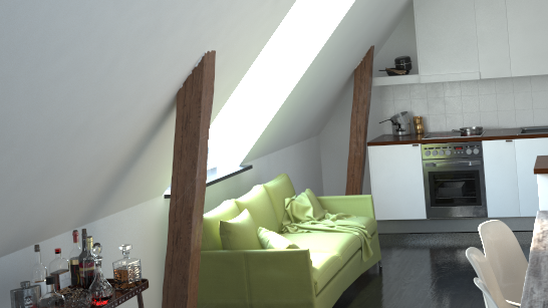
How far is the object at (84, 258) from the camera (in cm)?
434.4
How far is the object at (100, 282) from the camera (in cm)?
416.2
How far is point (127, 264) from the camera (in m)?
4.402
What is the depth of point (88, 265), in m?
4.227
